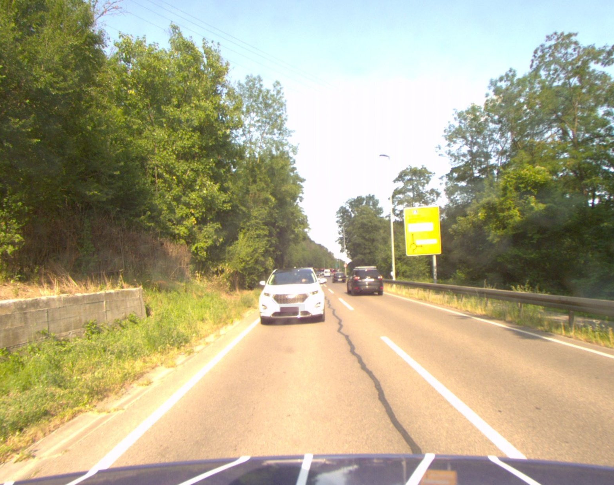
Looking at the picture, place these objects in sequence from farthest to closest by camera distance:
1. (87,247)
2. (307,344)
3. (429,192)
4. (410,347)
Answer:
1. (429,192)
2. (87,247)
3. (307,344)
4. (410,347)

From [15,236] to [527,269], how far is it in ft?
62.5

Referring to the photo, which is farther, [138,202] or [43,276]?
[138,202]

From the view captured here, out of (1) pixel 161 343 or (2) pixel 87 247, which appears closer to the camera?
(1) pixel 161 343

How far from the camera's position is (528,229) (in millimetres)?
15771

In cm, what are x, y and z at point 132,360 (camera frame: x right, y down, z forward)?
(-317, 216, 638)

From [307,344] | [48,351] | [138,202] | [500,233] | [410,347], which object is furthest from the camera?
[500,233]

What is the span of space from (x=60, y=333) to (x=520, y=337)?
9.62m

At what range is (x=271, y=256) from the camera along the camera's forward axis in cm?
3209

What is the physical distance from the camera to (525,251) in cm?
1586

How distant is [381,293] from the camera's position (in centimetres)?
1769

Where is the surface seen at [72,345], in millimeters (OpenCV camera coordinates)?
(-4554, 2018, 6838)

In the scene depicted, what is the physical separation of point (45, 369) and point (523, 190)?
18.3 m

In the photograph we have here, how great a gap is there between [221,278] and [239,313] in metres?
8.80

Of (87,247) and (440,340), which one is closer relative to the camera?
(440,340)

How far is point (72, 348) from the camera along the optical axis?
6.82 m

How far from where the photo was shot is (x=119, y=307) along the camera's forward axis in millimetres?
8692

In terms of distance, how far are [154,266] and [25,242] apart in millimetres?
5015

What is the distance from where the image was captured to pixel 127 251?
39.6 feet

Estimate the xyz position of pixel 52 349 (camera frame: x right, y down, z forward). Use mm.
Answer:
(-4589, 1939, 6343)

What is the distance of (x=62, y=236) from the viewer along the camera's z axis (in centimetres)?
959

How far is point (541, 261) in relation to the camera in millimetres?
15529

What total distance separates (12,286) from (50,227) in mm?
1783
